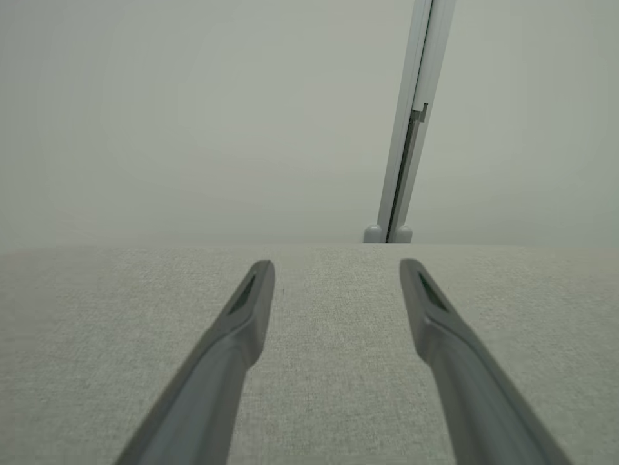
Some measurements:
Euclidean the thin upright post located at <409, 129>–the surface at <391, 337>:
0.533 m.
camera-nearest of the surface at <391, 337> and the surface at <216, 91>:
The surface at <391, 337>.
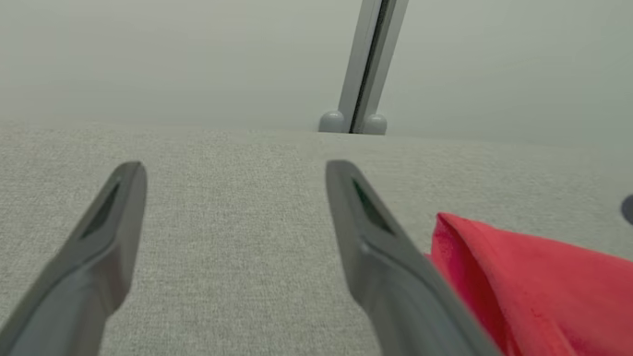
Euclidean the surface at <77, 34>–the surface at <227, 75>:
0.234 m.
camera-nearest of the surface at <227, 75> and the surface at <447, 205>:
The surface at <447, 205>.
